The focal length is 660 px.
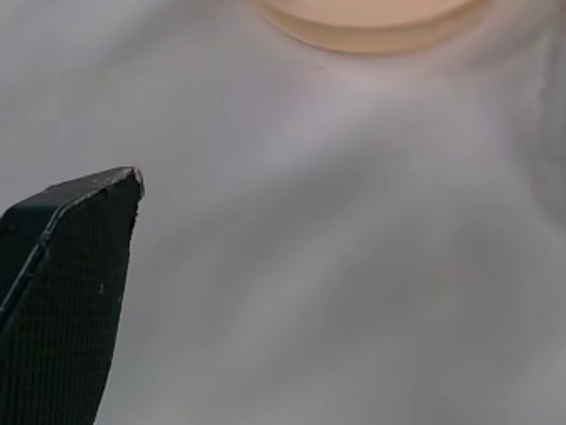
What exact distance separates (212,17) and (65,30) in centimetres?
6.8

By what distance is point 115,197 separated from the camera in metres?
0.09

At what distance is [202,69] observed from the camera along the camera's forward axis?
274 mm

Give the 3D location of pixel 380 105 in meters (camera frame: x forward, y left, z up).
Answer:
(0.253, -0.038, 0.042)

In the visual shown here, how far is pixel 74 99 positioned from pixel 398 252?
0.491 ft

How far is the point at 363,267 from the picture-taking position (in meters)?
0.22

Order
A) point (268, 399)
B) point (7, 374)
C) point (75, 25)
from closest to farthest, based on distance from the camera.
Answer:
point (7, 374)
point (268, 399)
point (75, 25)

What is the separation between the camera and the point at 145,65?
27.8 centimetres

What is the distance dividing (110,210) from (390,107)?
17.9 centimetres

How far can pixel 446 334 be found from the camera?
0.21m

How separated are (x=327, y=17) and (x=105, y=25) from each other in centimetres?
10.4

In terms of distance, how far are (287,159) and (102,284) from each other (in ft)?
0.54

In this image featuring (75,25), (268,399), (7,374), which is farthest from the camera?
(75,25)

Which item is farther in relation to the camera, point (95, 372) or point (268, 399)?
point (268, 399)

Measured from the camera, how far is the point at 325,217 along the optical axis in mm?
232

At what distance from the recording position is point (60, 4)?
0.30m

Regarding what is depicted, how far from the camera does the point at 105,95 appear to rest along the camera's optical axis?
27.4cm

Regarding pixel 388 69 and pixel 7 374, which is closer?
pixel 7 374

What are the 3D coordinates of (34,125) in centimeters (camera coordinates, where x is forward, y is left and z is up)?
(27.3, 10.2, 3.6)

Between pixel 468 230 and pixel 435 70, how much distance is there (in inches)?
2.84

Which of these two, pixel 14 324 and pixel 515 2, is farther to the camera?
pixel 515 2

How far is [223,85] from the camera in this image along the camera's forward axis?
0.27 meters

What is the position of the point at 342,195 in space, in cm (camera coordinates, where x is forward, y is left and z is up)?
(23.6, -2.1, 0.6)
